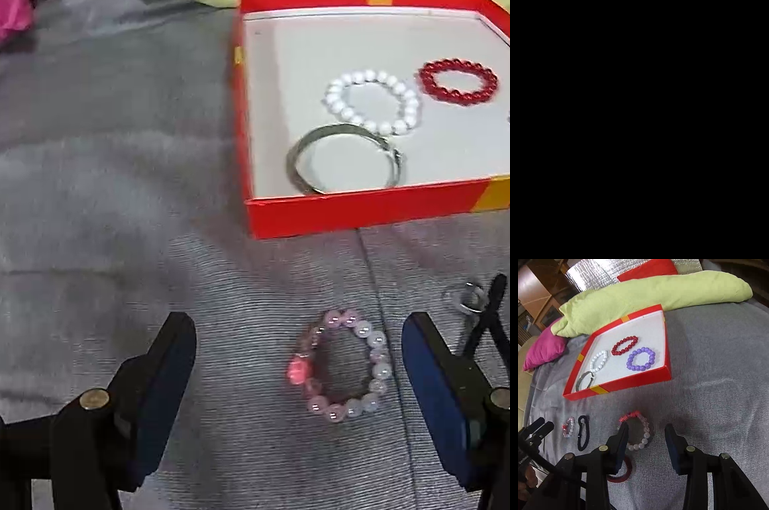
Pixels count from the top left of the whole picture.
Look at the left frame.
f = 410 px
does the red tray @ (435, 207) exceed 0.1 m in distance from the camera Yes
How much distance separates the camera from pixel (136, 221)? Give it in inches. It's about 8.7 in away.
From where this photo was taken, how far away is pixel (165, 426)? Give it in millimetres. About 87 mm from the camera.
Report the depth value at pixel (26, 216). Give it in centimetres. Looks like 23.1 cm.
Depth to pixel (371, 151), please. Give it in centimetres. Approximately 23.0 cm.
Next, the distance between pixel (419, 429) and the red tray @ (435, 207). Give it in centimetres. My estimate is 11.1 cm.
